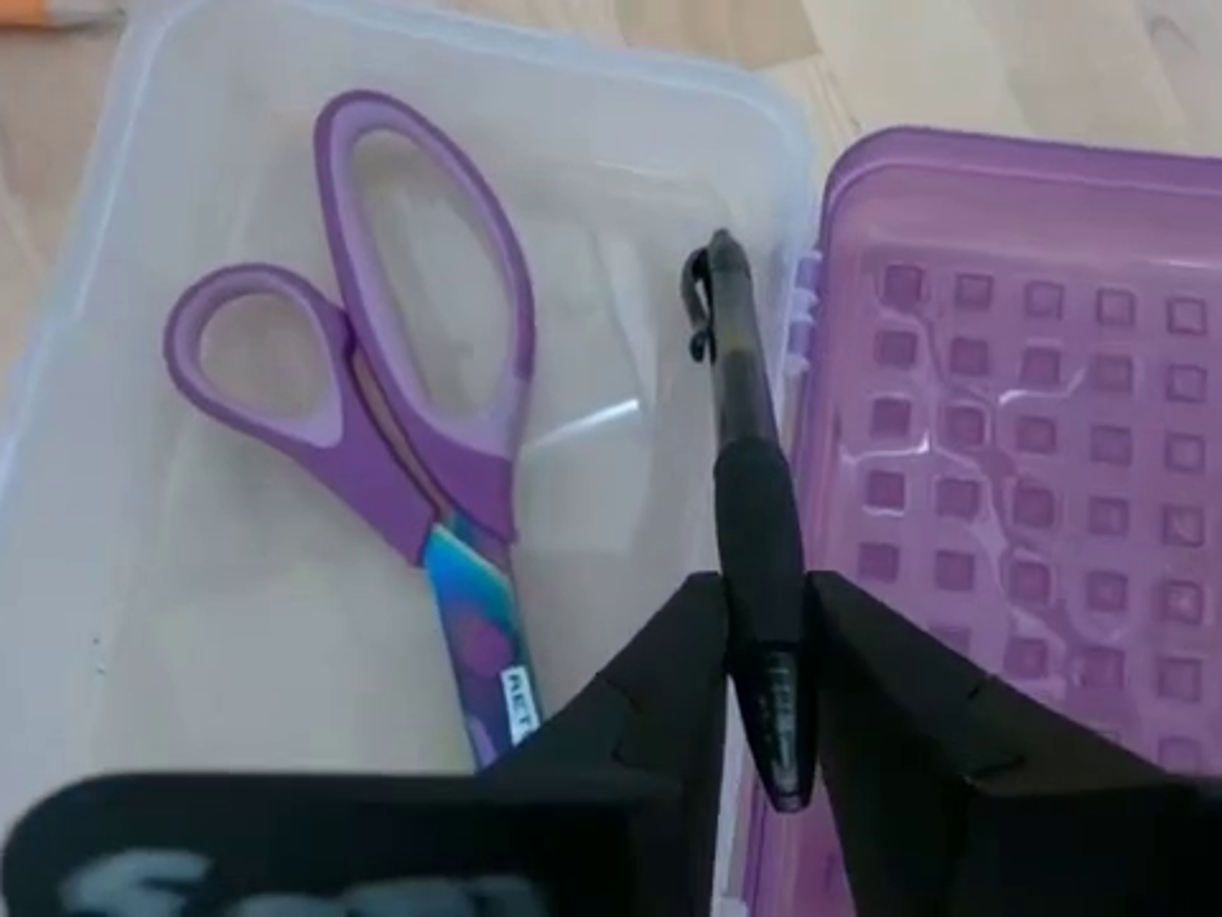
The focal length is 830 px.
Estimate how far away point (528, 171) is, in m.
0.196
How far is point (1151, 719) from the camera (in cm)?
17.9
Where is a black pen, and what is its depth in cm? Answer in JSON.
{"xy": [747, 574], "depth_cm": 10.0}
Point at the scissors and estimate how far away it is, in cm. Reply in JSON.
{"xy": [411, 436], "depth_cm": 17.1}
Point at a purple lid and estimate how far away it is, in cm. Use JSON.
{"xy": [1111, 436], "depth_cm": 18.9}
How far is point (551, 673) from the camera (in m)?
0.175
